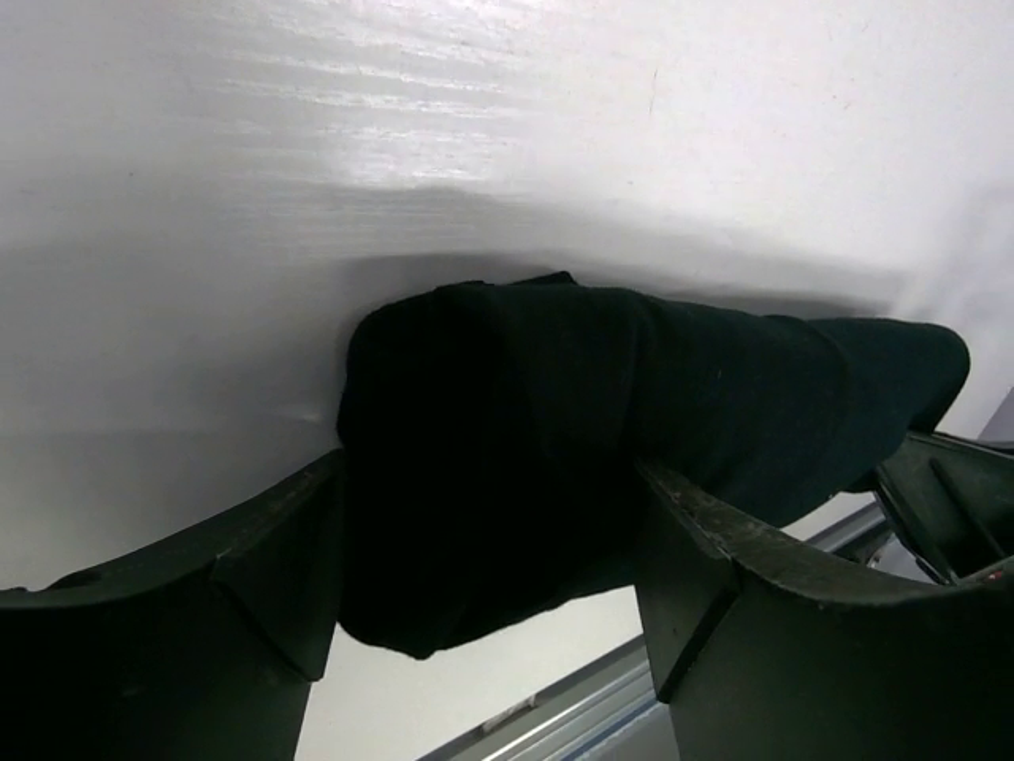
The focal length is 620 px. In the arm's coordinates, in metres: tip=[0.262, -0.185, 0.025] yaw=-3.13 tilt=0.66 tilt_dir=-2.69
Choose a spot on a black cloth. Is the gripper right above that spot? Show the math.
Black cloth: at (501, 405)
Going straight down, the gripper lands at: (487, 456)
Error right in the picture: about -0.005 m, after correcting for the viewing angle (in raw pixels, the point is right of the landing spot)
Error up in the picture: about 0.026 m
Picture right, in the arm's axes = (cos(yaw), sin(yaw)) = (cos(-3.13), sin(-3.13)) = (-1.000, -0.012)
Picture up, in the arm's axes = (-sin(yaw), cos(yaw)) = (0.012, -1.000)
Move = error right * picture right + error up * picture up = -0.005 * (-1.000, -0.012) + 0.026 * (0.012, -1.000) = (0.005, -0.026) m
Goal = tip + move = (0.262, -0.185) + (0.005, -0.026) = (0.267, -0.211) m
Distance to move = sqrt(0.005^2 + (-0.026)^2) = 0.026 m
Lined up (within 0.02 m)? 0.026 >= 0.02, so no
